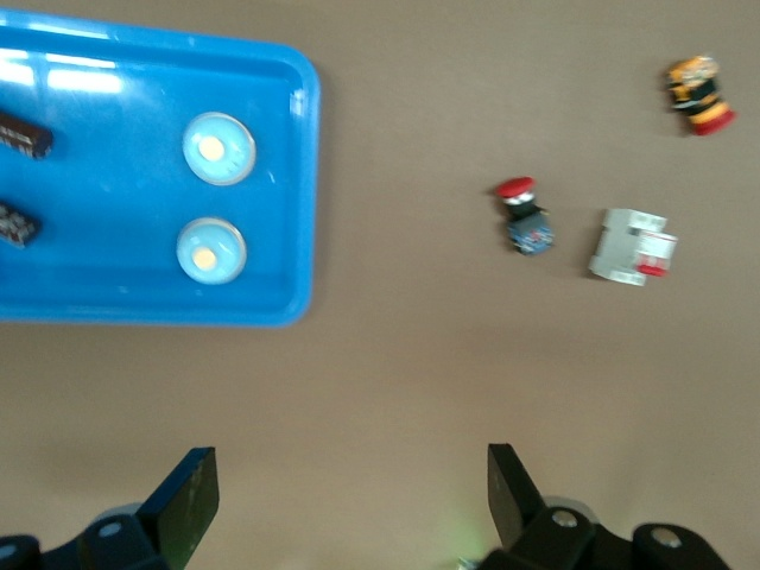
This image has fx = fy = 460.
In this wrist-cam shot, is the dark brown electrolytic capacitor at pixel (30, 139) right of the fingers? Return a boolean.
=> False
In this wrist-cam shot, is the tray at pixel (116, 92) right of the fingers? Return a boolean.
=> False
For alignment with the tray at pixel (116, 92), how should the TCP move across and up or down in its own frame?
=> Left: 22.9 cm, up: 20.7 cm
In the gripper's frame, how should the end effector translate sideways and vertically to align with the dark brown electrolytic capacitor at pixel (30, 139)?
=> Left: 29.5 cm, up: 16.0 cm
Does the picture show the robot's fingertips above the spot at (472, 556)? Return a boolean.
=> True
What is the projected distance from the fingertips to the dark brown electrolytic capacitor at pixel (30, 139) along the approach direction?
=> Approx. 25.7 cm
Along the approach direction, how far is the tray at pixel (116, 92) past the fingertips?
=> Approx. 28.0 cm
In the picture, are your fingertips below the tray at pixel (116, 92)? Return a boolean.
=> True
